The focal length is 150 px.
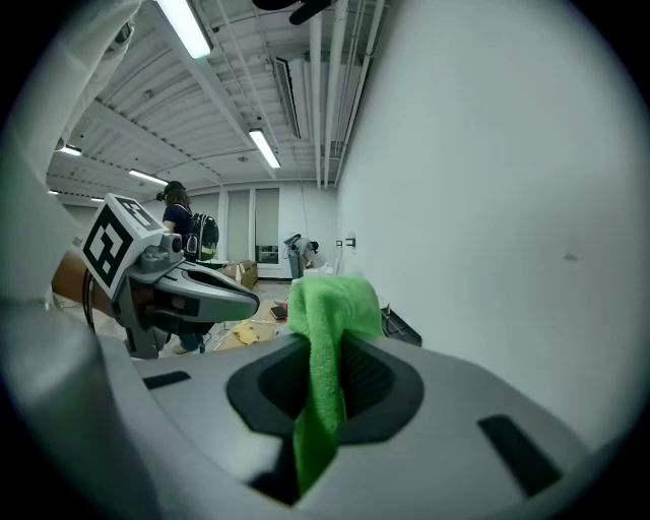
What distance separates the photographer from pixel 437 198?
1.435 feet

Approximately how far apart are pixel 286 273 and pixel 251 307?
12.299 feet

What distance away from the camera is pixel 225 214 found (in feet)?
11.713

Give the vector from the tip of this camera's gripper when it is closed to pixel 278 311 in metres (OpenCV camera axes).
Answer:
(-0.274, 0.260, 0.724)

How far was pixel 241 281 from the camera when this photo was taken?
2552 millimetres

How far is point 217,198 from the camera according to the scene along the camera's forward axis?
350.0 cm

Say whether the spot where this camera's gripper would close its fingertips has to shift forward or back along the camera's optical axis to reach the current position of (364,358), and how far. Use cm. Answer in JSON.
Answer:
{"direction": "back", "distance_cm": 3.1}

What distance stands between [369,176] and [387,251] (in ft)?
2.358

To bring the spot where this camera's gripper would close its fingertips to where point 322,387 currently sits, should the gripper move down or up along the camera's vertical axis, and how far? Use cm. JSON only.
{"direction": "down", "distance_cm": 3.3}

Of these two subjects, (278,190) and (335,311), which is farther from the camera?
(278,190)

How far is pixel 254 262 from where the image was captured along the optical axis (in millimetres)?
3387

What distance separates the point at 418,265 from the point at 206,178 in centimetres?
433.9

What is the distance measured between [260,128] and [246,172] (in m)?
1.924

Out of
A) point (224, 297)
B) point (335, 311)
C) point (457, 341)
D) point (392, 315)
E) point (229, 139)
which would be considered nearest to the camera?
point (335, 311)

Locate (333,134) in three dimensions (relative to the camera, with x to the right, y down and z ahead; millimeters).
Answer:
(81, -1707, 1807)

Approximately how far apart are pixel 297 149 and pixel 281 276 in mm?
2874

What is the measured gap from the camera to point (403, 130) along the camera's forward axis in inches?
22.95

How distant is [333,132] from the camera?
69.08 inches

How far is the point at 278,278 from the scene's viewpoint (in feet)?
12.382

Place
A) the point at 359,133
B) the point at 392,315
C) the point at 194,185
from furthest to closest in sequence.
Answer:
the point at 194,185
the point at 359,133
the point at 392,315

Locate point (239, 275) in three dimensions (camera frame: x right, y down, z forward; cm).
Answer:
(-160.1, 34.2, 253.7)

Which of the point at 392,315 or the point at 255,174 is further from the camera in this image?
the point at 255,174

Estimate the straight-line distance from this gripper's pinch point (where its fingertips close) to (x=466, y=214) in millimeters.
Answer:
466

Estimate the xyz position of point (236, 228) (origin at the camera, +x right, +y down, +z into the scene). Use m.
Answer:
(-2.428, -0.765, 3.679)

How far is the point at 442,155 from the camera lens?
0.379 metres

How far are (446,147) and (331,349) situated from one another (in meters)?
0.610

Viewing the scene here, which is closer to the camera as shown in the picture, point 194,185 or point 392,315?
point 392,315
